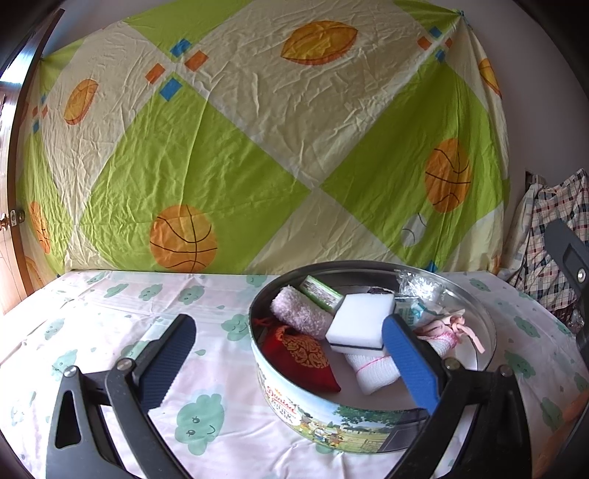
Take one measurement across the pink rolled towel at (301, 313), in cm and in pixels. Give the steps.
True size ~ 3.5 cm
Edges: (293, 327), (311, 299)
Apparent size = sqrt((311 - 293)**2 + (327 - 299)**2) = 33 px
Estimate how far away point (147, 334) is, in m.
0.254
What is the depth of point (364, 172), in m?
0.375
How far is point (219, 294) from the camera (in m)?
0.377
